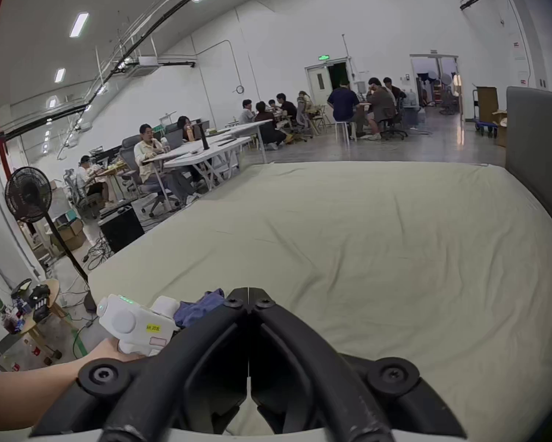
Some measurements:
Q: how far the surface at (311, 121) from the surface at (318, 262)
I need it in meters.
A: 5.15
Q: Out of the surface at (293, 45) and the surface at (318, 262), which is closer in?
A: surface at (318, 262)
Q: At what distance from the camera does the surface at (126, 160) appear? I need it in meters.
A: 2.34
Q: how far away is the surface at (126, 160) from the surface at (381, 49)
I need it in meters.
A: 7.16
